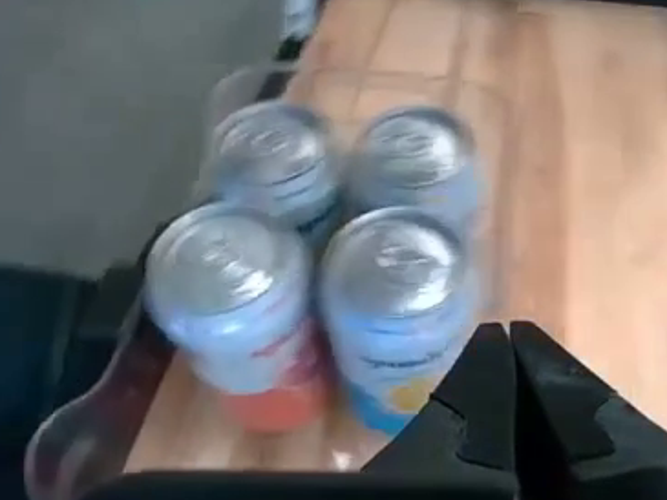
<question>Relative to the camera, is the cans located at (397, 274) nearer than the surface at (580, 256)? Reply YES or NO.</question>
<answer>YES.</answer>
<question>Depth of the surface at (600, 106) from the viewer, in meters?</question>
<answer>0.464 m.</answer>
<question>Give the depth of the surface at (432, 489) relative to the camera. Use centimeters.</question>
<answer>3.5 cm.</answer>
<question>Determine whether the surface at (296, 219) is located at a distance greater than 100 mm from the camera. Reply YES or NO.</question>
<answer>YES.</answer>
